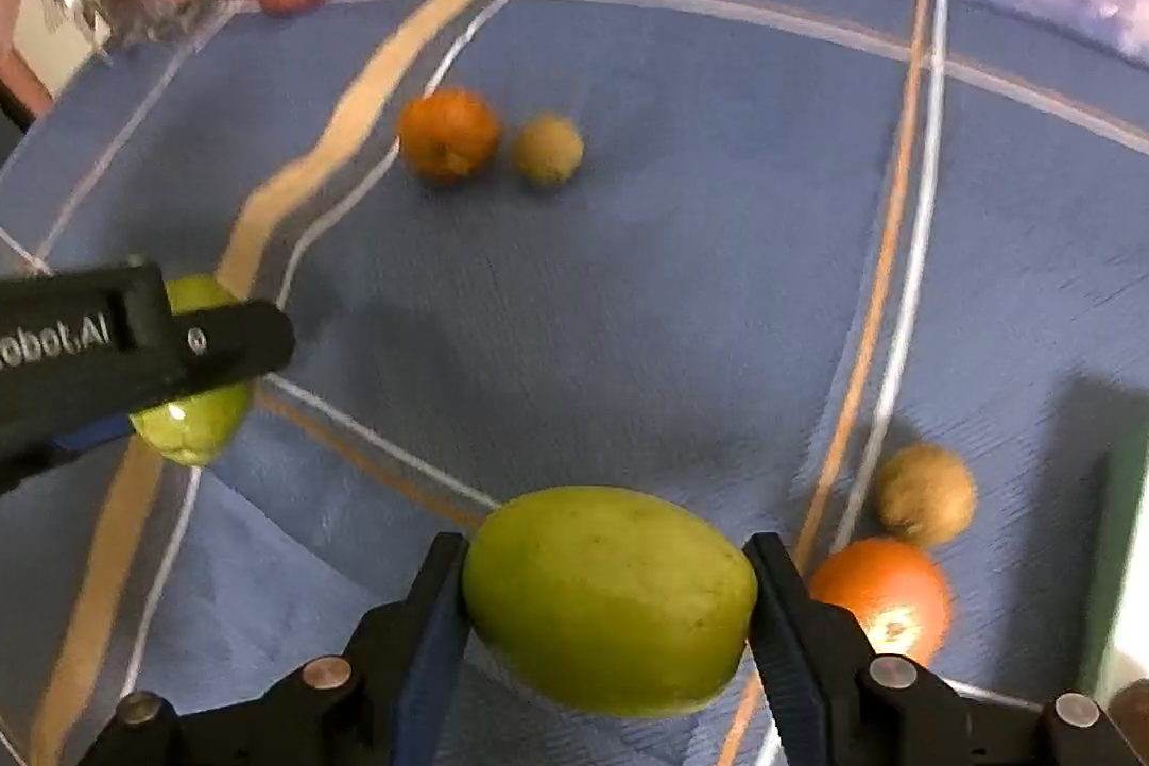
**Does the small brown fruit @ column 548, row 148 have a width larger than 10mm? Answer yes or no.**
yes

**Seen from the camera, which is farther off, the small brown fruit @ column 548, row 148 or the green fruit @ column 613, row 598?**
small brown fruit

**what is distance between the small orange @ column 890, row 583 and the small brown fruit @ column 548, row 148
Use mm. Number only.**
168

